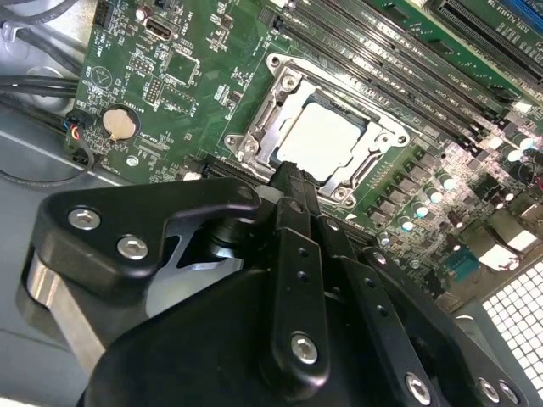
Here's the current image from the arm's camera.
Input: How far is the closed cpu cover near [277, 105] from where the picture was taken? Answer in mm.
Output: 199 mm or so.
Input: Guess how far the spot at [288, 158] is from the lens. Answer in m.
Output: Close to 0.215 m.
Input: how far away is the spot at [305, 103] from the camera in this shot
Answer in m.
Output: I'd say 0.198 m.
